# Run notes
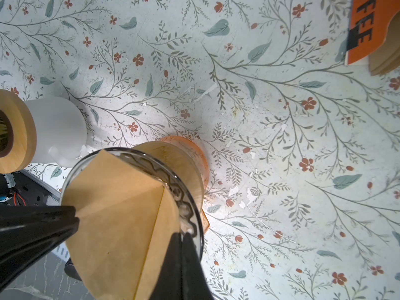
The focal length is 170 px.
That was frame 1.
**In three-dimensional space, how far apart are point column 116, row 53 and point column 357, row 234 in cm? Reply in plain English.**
42.1 centimetres

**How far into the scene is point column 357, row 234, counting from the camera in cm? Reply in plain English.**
It's 25.3 centimetres away.

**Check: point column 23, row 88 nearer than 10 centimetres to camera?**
no

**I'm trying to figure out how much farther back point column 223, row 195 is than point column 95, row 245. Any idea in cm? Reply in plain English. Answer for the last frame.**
My estimate is 14.4 centimetres.

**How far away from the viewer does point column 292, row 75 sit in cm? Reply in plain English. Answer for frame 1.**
I'd say 22.8 centimetres.

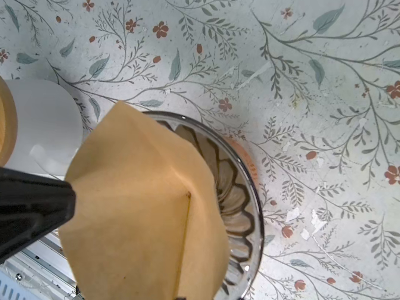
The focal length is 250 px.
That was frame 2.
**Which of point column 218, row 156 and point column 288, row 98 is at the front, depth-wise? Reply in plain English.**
The nearer one is point column 218, row 156.

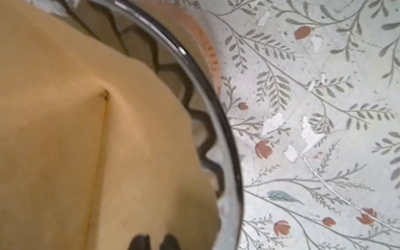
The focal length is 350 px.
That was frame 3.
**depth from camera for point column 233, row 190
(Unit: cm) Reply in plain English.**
It's about 9.2 centimetres away.

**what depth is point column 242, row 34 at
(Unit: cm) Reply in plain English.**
23.3 centimetres from the camera.

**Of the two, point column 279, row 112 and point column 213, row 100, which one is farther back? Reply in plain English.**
Point column 279, row 112, it's more distant.

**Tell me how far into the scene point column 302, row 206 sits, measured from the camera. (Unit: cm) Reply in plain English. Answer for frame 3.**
About 27.0 centimetres.

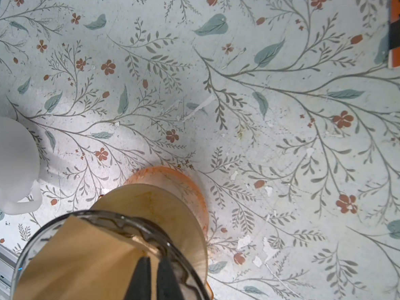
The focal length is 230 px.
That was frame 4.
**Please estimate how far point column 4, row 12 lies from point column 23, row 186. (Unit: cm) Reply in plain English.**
Looks like 21.0 centimetres.

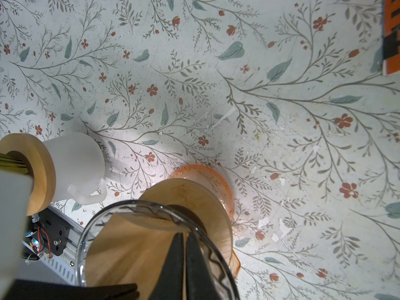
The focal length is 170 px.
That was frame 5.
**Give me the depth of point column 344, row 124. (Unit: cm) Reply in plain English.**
Looks like 20.7 centimetres.

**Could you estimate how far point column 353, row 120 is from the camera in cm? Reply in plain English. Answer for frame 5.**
Approximately 20.4 centimetres.

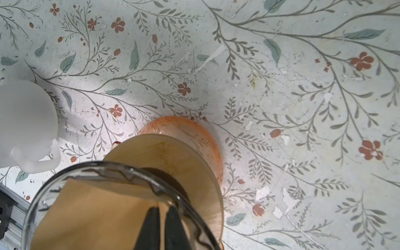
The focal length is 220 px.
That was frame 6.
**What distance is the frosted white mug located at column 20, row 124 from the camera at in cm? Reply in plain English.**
Its depth is about 21.0 centimetres.

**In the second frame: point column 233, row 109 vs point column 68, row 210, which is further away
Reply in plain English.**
Point column 233, row 109 lies farther out.

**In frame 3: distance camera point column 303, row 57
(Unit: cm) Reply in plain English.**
Roughly 23.6 centimetres from the viewpoint.

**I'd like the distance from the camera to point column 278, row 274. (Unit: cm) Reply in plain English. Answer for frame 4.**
26.5 centimetres from the camera.

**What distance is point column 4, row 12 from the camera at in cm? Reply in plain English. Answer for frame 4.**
Maybe 24.0 centimetres.

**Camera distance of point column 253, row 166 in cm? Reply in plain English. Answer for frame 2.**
Looks like 26.7 centimetres.

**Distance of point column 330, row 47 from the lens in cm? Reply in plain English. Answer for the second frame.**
About 24.7 centimetres from the camera.

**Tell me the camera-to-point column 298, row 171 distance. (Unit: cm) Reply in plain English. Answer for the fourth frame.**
It's 25.2 centimetres away.

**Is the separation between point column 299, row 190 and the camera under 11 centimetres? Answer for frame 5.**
no

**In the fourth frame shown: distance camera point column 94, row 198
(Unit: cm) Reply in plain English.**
Roughly 26.4 centimetres.

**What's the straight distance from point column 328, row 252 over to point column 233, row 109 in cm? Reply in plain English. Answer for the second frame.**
Roughly 17.4 centimetres in a straight line.

